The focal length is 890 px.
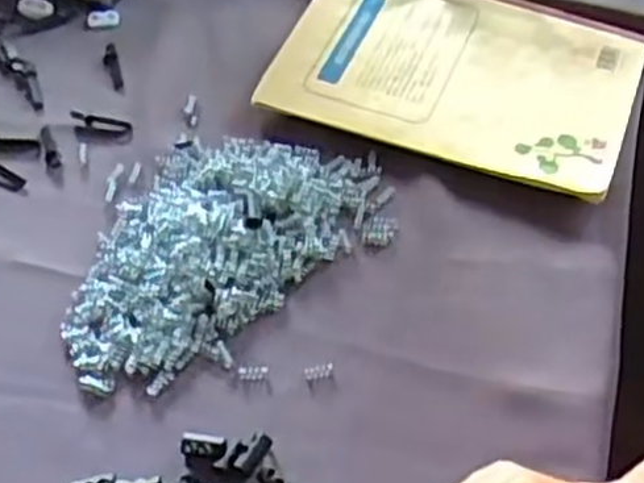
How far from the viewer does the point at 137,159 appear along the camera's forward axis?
511mm

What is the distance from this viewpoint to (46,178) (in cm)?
50.6

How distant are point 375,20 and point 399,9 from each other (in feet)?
0.062

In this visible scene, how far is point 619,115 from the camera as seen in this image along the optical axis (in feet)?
1.624

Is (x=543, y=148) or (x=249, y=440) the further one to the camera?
(x=543, y=148)

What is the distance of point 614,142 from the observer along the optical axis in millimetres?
482

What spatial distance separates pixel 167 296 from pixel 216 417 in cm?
6.5

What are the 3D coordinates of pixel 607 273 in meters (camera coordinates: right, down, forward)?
(0.148, 0.016, 0.449)

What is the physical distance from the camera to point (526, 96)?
0.513 metres

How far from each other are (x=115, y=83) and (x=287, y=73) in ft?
0.348

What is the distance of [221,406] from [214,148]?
0.156m

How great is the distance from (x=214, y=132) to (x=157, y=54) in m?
0.085

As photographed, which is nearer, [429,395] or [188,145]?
[429,395]

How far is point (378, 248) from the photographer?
466 mm

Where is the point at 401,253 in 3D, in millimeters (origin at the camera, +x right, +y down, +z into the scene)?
(42, 6, 465)

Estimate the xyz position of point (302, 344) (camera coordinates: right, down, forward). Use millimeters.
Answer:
(-8, 48, 431)

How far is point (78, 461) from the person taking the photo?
15.96 inches

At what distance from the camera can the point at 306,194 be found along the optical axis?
47.5cm

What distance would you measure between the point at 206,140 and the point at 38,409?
6.71 inches

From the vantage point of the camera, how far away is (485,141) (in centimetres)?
48.9

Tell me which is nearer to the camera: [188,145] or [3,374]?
[3,374]

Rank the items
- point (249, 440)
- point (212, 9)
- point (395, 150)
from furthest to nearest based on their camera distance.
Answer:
point (212, 9) → point (395, 150) → point (249, 440)

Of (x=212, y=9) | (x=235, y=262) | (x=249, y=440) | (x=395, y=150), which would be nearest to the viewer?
(x=249, y=440)
